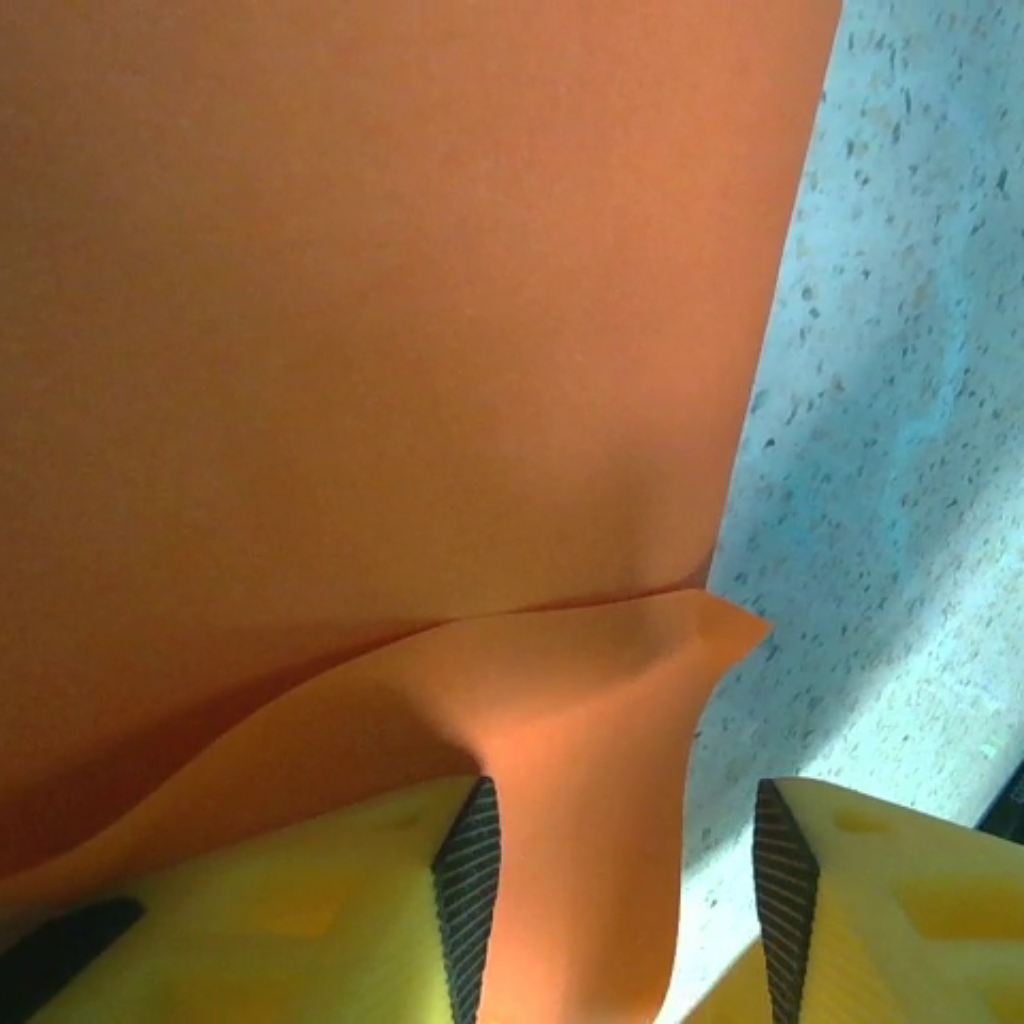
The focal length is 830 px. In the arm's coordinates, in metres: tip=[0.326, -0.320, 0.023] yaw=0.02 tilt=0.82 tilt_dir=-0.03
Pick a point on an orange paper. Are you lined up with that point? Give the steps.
Orange paper: pixel (572, 811)
Spot straight below the gripper: (546, 756)
Offset right in the picture ≈ 0.005 m
Offset up in the picture ≈ -0.013 m
Picture right, in the arm's axes = (cos(yaw), sin(yaw)) = (cos(0.02), sin(0.02)) = (1.000, 0.020)
Picture up, in the arm's axes = (-sin(yaw), cos(yaw)) = (-0.020, 1.000)
Move = offset right * picture right + offset up * picture up = 0.005 * (1.000, 0.020) + (-0.013) * (-0.020, 1.000) = (0.005, -0.013) m
Target = tip + move = (0.326, -0.320) + (0.005, -0.013) = (0.331, -0.333) m
Length of the move = sqrt(0.005^2 + (-0.013)^2) = 0.014 m
Lined up (within 0.02 m)? 0.014 < 0.02, so yes
